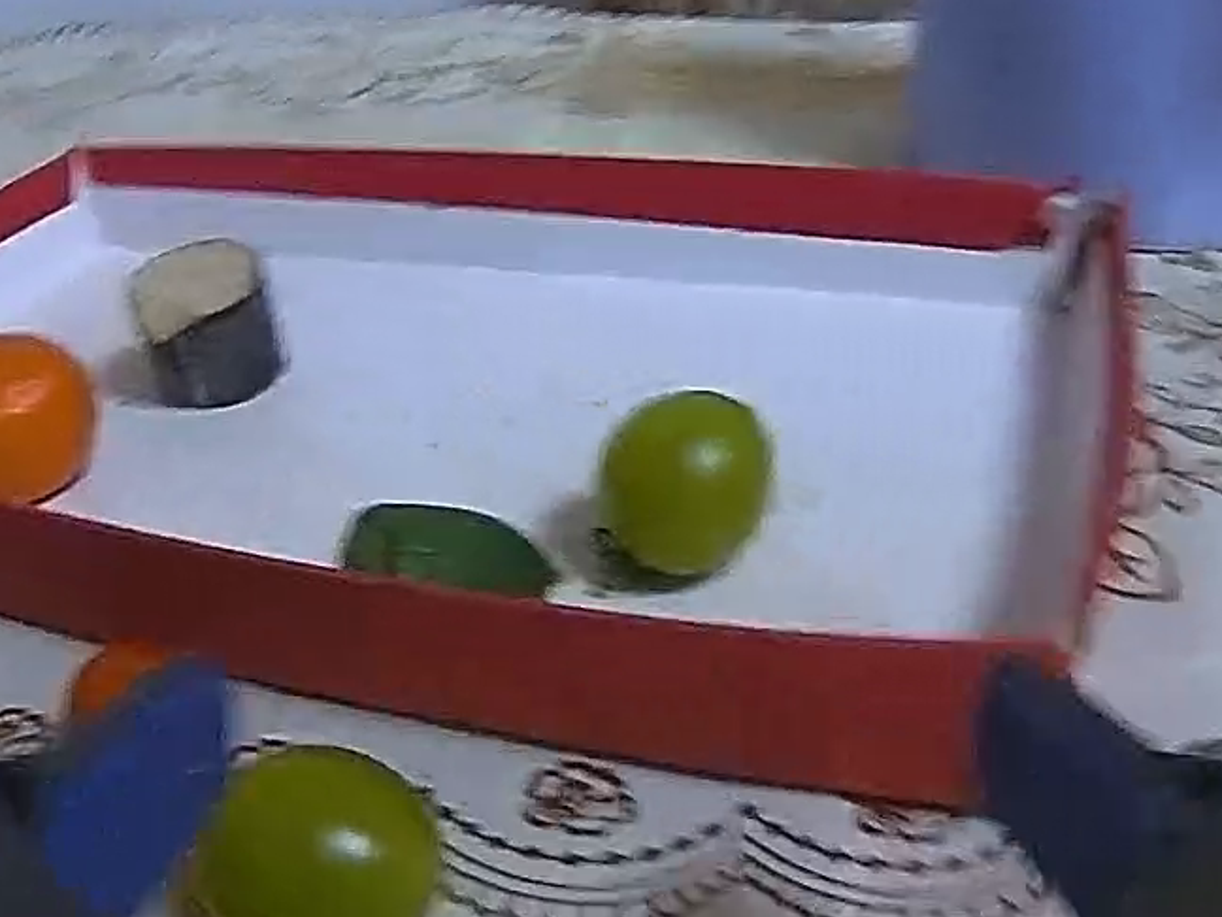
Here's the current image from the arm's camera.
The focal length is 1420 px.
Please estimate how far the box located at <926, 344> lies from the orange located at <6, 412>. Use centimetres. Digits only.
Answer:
22.1
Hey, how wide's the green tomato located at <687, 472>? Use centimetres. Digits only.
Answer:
3.2
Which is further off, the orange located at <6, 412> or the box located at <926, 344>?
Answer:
box
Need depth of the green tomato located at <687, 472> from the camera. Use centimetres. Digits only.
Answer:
25.9
